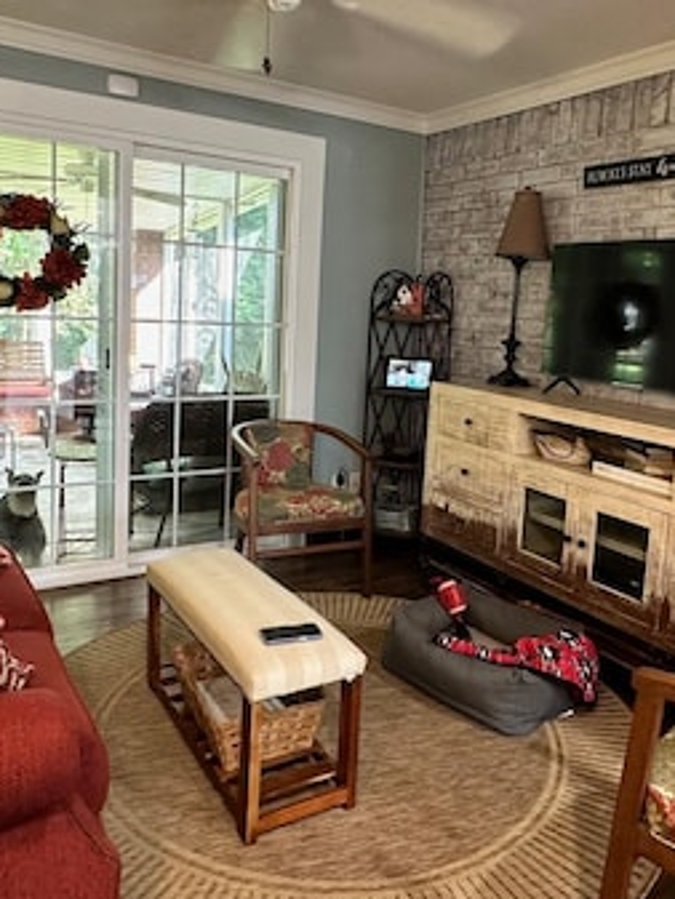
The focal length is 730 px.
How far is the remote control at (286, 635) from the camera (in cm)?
182.4
